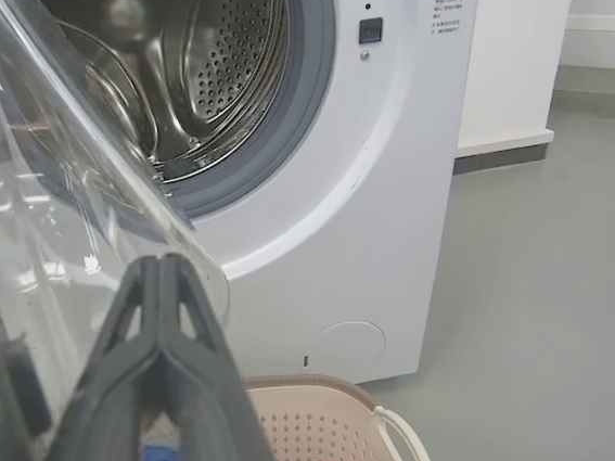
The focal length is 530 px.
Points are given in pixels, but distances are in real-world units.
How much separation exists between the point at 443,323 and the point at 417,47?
0.517 metres

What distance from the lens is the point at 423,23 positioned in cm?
53.8

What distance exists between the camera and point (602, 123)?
66.88 inches

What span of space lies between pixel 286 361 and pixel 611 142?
125.9 cm

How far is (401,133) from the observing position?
58.8cm

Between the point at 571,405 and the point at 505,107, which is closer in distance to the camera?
the point at 571,405

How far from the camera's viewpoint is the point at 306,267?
0.628 metres

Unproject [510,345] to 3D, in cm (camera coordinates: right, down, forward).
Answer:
(29.7, 17.4, 89.2)

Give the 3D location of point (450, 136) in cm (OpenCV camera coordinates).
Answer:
(14.4, -9.9, 61.0)

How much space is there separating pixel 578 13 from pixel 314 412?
5.400 feet

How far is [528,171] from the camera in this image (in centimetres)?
144.0

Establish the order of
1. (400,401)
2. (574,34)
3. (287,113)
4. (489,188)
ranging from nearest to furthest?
(287,113)
(400,401)
(489,188)
(574,34)

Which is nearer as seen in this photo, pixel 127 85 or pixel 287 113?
pixel 287 113

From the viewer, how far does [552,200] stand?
4.285 ft

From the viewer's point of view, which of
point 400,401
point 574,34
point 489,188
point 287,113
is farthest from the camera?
point 574,34

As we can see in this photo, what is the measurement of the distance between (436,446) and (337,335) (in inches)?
7.24

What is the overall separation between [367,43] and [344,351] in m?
0.382

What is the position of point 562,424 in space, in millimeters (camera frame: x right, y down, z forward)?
(319, 250, 765)

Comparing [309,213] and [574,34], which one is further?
[574,34]

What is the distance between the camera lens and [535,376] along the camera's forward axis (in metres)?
0.838

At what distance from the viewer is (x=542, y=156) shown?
4.918 feet

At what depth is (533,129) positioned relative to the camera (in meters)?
1.441

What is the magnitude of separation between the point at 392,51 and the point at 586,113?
55.74 inches
